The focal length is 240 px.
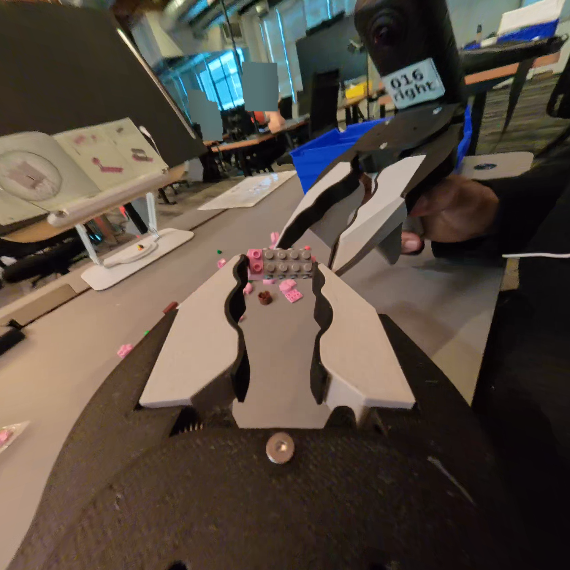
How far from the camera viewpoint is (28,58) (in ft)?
1.21

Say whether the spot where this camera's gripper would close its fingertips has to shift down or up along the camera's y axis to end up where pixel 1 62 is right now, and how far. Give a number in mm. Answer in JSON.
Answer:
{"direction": "up", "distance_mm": 309}

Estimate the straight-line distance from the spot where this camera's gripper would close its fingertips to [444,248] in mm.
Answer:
217

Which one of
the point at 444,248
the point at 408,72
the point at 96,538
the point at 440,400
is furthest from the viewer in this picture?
the point at 444,248

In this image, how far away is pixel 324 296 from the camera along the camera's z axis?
0.10 meters

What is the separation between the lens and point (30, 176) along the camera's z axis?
1.140 feet

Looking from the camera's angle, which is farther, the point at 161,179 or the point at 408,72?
the point at 161,179

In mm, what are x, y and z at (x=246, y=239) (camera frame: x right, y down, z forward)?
(-76, -90, 469)

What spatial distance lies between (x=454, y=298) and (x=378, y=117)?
19.089 ft

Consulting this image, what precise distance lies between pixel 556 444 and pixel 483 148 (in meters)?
3.45

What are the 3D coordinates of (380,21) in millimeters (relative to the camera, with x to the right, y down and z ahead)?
(59, -162, 147)

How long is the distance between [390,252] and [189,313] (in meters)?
0.15

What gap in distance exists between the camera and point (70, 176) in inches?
14.88

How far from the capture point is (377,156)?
18.9cm

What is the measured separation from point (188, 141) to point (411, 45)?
503 millimetres

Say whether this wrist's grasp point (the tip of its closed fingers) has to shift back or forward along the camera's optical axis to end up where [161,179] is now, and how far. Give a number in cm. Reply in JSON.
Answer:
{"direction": "forward", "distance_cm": 31.5}

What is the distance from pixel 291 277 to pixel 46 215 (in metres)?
0.42

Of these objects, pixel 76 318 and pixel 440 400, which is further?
pixel 76 318

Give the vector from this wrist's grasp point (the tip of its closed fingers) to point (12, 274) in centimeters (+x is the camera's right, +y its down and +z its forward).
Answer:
(-176.2, -5.2, 139.1)

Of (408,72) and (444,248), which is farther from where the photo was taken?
(444,248)

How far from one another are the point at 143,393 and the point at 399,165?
18.8 centimetres

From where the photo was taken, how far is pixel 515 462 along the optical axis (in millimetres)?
125

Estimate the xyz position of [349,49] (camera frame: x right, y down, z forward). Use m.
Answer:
(0.832, -3.032, 3.082)

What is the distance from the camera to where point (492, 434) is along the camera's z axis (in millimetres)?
140

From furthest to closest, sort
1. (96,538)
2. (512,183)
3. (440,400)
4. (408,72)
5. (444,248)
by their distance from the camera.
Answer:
(444,248) → (512,183) → (408,72) → (440,400) → (96,538)

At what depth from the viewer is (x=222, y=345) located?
7.9cm

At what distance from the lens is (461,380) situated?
17.2cm
